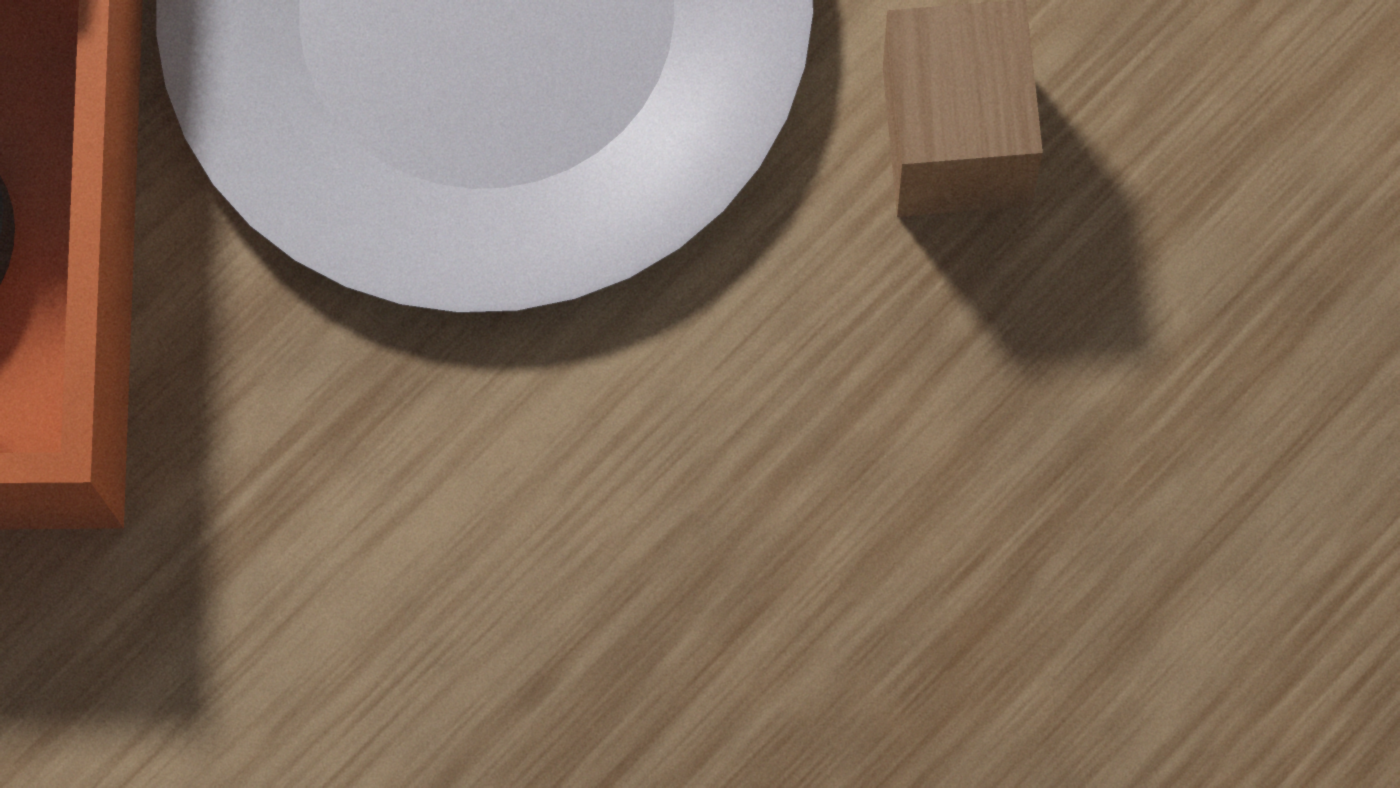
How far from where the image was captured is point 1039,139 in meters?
1.463

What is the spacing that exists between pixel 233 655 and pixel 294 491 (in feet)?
0.224

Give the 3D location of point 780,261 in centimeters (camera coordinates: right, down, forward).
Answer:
(3.2, -5.2, 152.1)

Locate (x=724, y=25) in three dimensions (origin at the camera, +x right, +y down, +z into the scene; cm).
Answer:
(1.0, -14.7, 153.6)

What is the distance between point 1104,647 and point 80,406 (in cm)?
39.9

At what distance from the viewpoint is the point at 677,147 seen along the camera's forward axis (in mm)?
1522

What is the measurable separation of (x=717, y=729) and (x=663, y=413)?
4.99 inches

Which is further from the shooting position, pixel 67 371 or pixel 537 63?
pixel 537 63

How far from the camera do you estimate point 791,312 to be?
1515 millimetres

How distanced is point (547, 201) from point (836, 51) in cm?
13.2

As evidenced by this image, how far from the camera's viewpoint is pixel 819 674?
1.477 m

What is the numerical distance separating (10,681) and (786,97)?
0.378 m

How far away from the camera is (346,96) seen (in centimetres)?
153.8

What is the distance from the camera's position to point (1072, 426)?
150.1cm

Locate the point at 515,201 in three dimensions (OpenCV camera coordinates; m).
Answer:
(-0.073, -0.076, 1.523)

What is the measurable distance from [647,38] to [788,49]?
59mm

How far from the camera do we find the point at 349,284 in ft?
4.927

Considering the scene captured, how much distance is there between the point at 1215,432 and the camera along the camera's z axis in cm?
149.9

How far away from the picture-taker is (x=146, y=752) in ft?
4.837

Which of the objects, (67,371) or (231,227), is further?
(231,227)
